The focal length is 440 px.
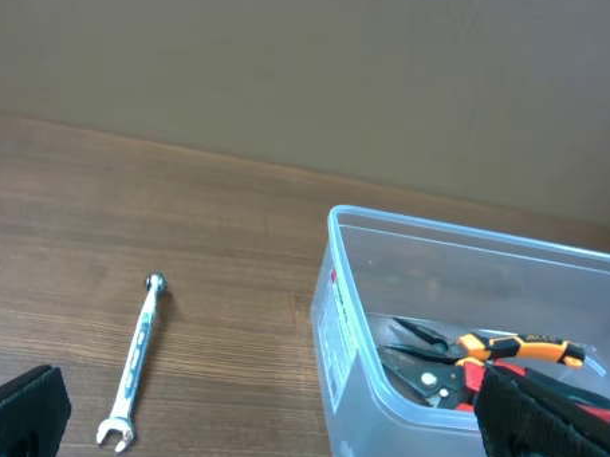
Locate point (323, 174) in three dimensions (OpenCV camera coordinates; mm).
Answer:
(26, -77, 629)

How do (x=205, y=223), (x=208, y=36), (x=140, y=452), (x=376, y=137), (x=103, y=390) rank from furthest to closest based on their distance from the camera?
(x=376, y=137), (x=208, y=36), (x=205, y=223), (x=103, y=390), (x=140, y=452)

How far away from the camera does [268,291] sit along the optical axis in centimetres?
38.2

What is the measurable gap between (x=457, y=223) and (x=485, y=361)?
11.52 inches

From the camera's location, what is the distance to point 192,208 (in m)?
0.462

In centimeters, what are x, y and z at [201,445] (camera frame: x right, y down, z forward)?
(-6.1, 12.7, 24.9)

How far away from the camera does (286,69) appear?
0.555 metres

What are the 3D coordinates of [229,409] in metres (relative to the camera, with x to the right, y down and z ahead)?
(-0.048, 0.116, 0.274)

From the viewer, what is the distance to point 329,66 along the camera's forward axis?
55.8 cm

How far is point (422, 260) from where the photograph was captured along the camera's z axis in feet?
1.199

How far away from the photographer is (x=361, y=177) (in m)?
0.649

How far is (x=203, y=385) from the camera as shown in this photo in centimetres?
28.3

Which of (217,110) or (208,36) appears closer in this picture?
(208,36)

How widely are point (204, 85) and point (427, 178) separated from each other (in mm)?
346

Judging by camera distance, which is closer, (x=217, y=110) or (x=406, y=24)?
(x=406, y=24)

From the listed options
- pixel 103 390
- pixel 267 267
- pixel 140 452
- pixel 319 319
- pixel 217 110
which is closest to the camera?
pixel 140 452

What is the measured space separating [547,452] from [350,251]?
275mm

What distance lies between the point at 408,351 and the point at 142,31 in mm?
467

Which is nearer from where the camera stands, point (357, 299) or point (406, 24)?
point (357, 299)

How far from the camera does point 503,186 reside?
0.678m

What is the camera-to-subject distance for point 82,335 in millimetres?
289

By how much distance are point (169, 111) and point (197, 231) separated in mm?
221

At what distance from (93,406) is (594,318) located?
0.431m
